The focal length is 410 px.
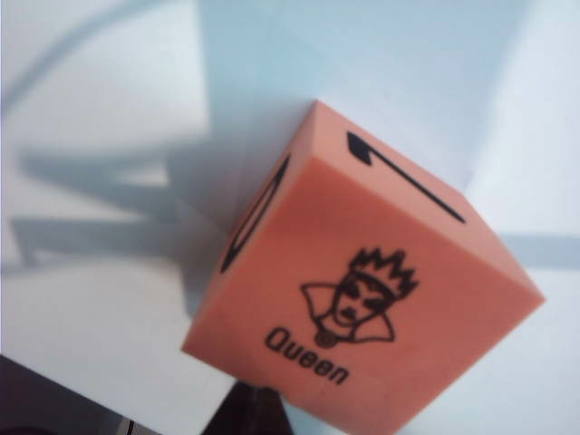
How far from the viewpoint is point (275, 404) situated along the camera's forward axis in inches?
3.25

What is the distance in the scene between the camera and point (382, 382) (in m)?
0.091

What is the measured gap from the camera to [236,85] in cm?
11.1

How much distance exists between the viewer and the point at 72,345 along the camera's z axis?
0.156m

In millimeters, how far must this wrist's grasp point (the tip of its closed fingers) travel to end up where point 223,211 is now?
52

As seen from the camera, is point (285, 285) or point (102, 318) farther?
point (102, 318)

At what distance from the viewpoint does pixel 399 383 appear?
91mm

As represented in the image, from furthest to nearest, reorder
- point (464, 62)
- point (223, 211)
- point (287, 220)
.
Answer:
point (223, 211) > point (464, 62) > point (287, 220)

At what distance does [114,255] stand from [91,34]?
67 millimetres

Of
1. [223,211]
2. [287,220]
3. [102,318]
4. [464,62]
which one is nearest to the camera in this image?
[287,220]

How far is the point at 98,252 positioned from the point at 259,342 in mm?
77

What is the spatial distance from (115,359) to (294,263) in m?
0.114

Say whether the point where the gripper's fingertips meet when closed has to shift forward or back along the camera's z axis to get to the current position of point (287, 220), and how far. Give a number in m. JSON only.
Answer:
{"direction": "back", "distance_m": 0.020}

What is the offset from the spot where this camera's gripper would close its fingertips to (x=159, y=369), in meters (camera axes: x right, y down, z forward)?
(-0.043, 0.022, 0.063)

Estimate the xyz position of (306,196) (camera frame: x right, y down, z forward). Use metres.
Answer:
(0.002, -0.004, 0.073)

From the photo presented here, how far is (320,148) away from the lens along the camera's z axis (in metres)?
0.076

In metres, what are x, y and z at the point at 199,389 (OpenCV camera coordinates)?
(-0.037, 0.068, 0.162)

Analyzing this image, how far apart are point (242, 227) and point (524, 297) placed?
6.8cm

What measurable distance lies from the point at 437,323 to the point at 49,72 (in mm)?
117

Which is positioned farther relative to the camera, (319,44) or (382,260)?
(319,44)

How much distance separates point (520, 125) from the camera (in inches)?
4.40

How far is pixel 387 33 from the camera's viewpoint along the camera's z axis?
0.104 meters

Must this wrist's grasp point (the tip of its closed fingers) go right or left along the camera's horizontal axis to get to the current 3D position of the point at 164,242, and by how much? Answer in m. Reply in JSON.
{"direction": "left", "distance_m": 0.034}

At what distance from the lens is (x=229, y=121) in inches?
4.56

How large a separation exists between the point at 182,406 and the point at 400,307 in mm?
122

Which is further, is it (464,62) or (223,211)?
(223,211)

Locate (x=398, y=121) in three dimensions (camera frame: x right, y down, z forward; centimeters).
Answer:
(2.8, -2.6, 11.3)
